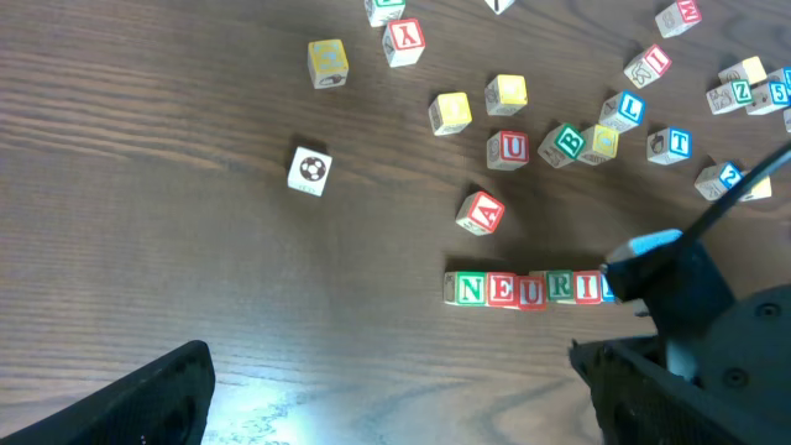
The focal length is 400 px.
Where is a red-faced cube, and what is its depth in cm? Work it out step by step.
Pixel: (507, 146)
Opposite edges: (487, 150), (528, 150)
Size in pixels = 528 - 487 = 41 px
True size ~ 3.9 cm
Depth = focal length * true size / size in pixels = 400 * 3.9 / 41 = 38.0 cm
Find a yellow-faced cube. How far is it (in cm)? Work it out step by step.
Pixel: (449, 110)
Opposite edges: (429, 117), (469, 110)
Size in pixels = sqrt((469 - 429)**2 + (117 - 110)**2) = 41 px
True size ~ 4.0 cm
Depth = focal length * true size / size in pixels = 400 * 4.0 / 41 = 39.0 cm
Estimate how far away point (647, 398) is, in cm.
7.1
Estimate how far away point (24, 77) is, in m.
0.32
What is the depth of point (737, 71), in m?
0.49
